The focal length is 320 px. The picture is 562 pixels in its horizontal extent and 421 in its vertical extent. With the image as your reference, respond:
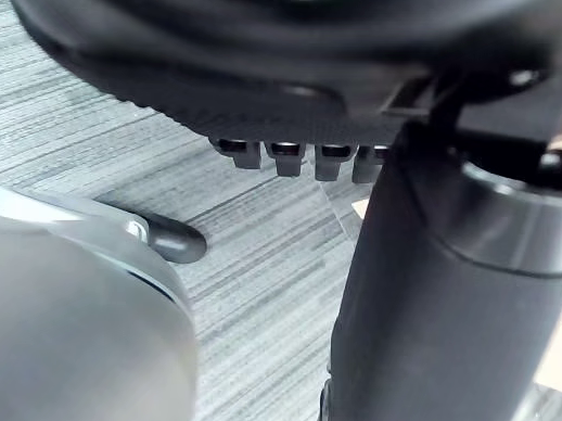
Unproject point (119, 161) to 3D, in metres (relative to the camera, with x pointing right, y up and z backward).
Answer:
(-0.257, 0.078, -0.550)

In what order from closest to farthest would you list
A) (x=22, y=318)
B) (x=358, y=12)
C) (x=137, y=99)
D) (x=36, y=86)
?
(x=358, y=12) < (x=137, y=99) < (x=22, y=318) < (x=36, y=86)

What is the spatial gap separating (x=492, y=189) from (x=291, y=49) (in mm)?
33

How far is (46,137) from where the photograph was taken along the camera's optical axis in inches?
20.68

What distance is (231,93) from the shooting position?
55 millimetres

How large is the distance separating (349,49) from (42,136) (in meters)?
0.610

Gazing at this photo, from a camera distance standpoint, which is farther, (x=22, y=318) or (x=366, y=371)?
(x=22, y=318)

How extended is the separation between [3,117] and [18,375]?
1.704 feet

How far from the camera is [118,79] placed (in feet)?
0.182

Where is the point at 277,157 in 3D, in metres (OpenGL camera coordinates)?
(-0.001, 0.020, -0.127)

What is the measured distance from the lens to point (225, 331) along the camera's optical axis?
1.903ft

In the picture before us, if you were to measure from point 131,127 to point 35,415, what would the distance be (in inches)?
19.67

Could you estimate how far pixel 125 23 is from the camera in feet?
0.149

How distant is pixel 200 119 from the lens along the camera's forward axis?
0.068 m

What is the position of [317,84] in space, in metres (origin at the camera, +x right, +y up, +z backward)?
(0.006, 0.019, -0.049)

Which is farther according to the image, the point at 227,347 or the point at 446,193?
the point at 227,347

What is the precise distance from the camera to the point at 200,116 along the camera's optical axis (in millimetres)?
66

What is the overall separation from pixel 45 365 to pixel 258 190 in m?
0.482

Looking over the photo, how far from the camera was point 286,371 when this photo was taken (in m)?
0.608

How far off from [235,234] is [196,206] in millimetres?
83

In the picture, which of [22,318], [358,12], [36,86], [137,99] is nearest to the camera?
[358,12]

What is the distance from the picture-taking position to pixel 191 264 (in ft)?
1.874

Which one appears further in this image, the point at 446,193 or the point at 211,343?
the point at 211,343
